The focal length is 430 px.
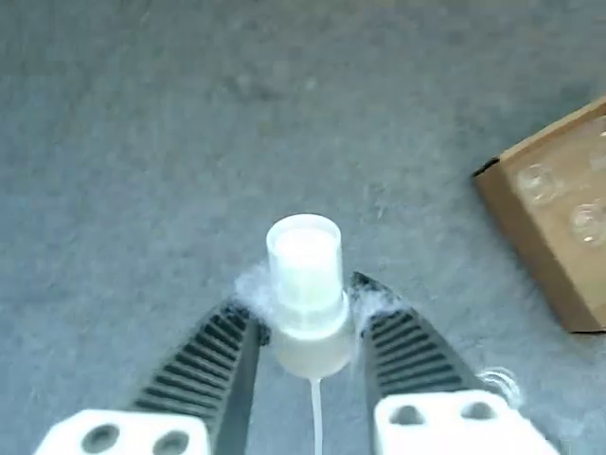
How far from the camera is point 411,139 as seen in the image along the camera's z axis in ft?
1.166

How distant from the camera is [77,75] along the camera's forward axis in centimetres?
34.5

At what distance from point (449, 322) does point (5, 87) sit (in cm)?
39.3

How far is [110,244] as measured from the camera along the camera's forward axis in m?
0.320

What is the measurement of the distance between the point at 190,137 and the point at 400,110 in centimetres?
17.4

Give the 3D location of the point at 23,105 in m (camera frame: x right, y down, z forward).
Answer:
(-0.220, -0.095, 0.337)

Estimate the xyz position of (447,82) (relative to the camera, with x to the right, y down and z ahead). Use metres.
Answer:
(0.124, -0.124, 0.368)

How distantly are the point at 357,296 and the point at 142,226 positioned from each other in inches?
9.89

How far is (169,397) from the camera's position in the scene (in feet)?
0.282

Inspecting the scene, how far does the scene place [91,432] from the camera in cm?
7.3

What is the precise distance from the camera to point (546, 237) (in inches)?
12.67

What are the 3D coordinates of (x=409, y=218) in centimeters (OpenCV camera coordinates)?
(8.5, -0.7, 34.1)

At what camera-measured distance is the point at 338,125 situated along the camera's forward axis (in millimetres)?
353

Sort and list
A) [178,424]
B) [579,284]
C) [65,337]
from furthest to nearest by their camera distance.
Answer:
1. [579,284]
2. [65,337]
3. [178,424]

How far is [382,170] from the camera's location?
13.70 inches

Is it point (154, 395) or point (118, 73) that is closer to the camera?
point (154, 395)

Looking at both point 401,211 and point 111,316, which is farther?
point 401,211

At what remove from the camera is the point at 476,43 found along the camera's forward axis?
0.378 meters

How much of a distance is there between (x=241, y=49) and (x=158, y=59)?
6.9 centimetres

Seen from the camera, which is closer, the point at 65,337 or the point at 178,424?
the point at 178,424

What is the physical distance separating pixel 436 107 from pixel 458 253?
125 mm

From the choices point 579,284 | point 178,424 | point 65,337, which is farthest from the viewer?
point 579,284

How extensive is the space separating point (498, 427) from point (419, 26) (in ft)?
1.238
